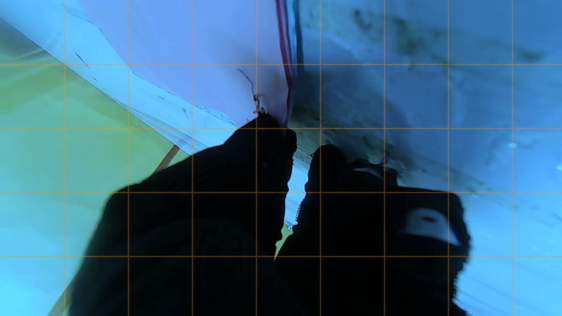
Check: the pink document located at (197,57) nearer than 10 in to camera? Yep.
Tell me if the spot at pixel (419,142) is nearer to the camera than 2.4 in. Nope.
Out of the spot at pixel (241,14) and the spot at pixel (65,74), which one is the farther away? spot at pixel (65,74)
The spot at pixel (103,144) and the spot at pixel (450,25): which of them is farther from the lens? spot at pixel (103,144)
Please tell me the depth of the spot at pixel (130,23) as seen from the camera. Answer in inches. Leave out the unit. 5.2
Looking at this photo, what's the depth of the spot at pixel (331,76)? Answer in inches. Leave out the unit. 3.2
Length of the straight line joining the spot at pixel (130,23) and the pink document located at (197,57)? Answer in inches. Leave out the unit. 1.9
